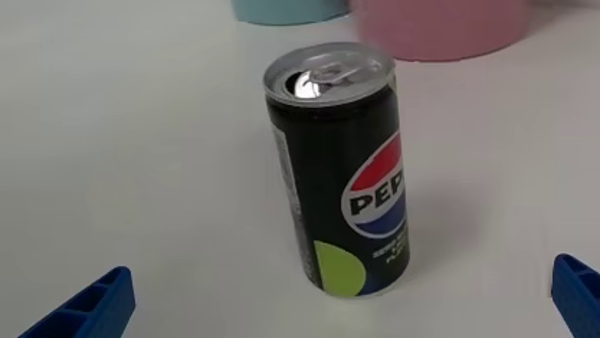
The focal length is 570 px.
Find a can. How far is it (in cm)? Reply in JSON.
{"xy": [337, 131], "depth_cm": 20.8}
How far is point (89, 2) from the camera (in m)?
0.69
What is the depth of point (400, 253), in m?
0.25
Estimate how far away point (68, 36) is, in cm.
59.3
